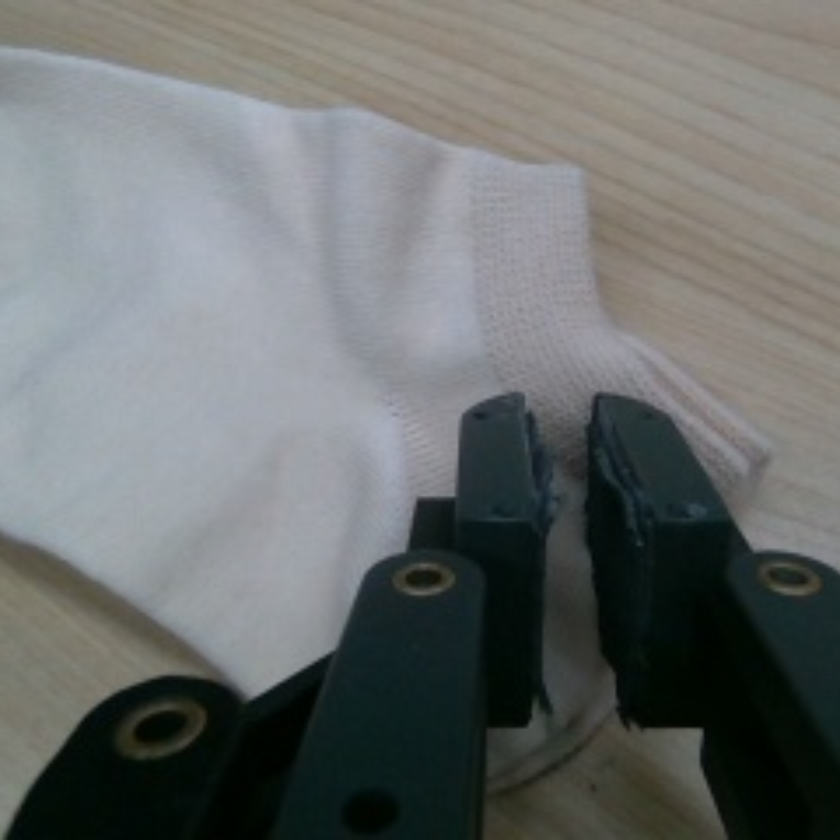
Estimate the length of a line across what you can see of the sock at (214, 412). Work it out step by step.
True span ~ 8.0 cm
Endpoints: (112, 591), (382, 120)
Span in the image = sqrt((382 - 112)**2 + (591 - 120)**2) = 543 px
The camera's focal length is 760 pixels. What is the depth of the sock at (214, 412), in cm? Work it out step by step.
Depth = focal length * true span / span in the image = 760 * 8.0 / 543 = 11.2 cm
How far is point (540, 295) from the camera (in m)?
0.10
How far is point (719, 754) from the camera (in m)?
0.07
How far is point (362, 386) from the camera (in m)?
0.11
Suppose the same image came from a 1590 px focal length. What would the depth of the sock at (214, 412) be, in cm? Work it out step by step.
Depth = focal length * true span / span in the image = 1590 * 8.0 / 543 = 23.4 cm
